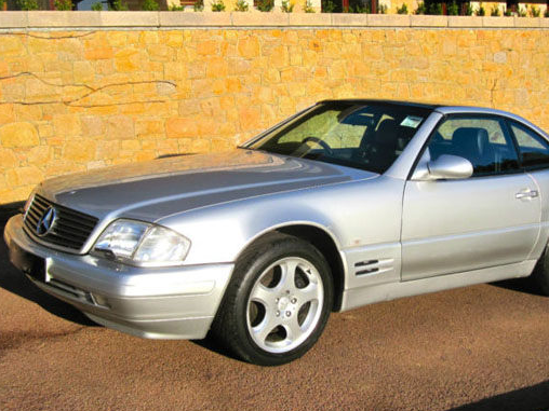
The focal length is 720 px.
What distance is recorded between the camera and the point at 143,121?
10130 millimetres

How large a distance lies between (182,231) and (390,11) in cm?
1772

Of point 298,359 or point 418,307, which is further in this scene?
point 418,307

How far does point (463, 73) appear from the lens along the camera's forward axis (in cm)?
1293

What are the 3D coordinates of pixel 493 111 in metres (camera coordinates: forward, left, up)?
(5.72, -1.76, 0.75)

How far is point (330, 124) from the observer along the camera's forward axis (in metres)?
5.58

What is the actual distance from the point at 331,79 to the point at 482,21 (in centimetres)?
352

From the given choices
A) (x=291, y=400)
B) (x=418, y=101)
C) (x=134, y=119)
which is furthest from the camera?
(x=134, y=119)

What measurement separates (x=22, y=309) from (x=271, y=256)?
7.14ft

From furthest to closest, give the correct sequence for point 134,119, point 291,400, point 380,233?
point 134,119, point 380,233, point 291,400

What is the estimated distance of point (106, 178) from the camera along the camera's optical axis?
15.8ft

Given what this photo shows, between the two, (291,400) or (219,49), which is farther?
(219,49)

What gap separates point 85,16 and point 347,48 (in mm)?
4209

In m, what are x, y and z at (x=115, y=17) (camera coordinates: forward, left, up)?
(9.80, 2.14, 2.53)

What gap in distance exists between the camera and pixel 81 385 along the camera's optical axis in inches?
157

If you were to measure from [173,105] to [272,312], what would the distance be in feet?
21.8

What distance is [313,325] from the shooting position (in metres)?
4.36

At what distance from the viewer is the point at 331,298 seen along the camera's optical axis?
14.4ft

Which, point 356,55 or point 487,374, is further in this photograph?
point 356,55

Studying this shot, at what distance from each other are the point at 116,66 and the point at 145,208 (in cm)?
626

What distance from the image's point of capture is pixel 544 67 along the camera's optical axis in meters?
13.9

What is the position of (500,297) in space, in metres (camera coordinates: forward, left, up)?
(5.90, -1.87, -0.76)

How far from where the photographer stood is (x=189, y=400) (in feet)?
12.6
